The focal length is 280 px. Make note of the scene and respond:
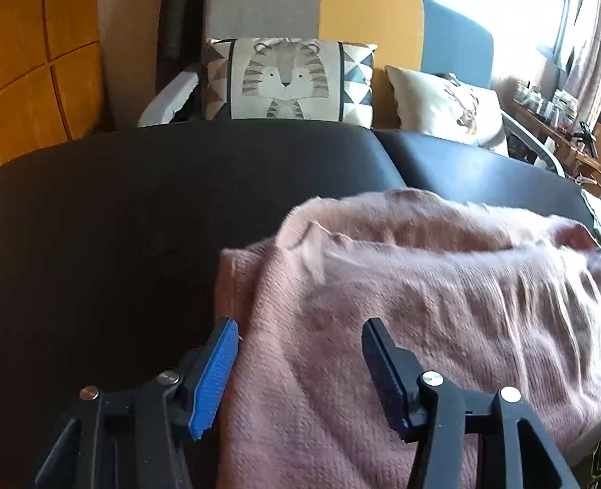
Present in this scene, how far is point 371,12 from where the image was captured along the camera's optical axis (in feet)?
2.225

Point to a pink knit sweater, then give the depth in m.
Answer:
[419, 308], 0.167 m

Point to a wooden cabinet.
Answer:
(15, 64)

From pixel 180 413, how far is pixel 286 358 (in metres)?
0.090

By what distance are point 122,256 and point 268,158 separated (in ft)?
0.696

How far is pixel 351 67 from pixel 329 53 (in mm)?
78

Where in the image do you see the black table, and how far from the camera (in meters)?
[111,211], 0.264 meters

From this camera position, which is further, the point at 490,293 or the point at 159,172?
the point at 159,172

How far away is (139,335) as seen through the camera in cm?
17.9

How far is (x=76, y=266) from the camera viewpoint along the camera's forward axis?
21.2 centimetres

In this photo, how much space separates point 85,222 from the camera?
25.1 centimetres

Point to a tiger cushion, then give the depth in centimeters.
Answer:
(286, 78), 70.1 centimeters

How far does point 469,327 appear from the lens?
0.159 m

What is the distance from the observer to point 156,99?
53.0 centimetres

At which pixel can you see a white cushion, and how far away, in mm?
(451,110), 748 mm

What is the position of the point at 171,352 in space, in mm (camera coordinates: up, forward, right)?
(-77, 174, -92)

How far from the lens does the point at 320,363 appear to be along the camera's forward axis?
150 millimetres

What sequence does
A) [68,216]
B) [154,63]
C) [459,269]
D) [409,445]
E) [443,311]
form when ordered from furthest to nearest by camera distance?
[154,63] > [68,216] > [459,269] > [443,311] > [409,445]

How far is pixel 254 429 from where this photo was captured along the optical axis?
11.6 centimetres

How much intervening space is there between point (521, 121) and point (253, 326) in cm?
168.2

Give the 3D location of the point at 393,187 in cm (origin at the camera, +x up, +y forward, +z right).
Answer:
(7.0, 33.0, 11.5)

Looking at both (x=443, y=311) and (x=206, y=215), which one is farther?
(x=206, y=215)
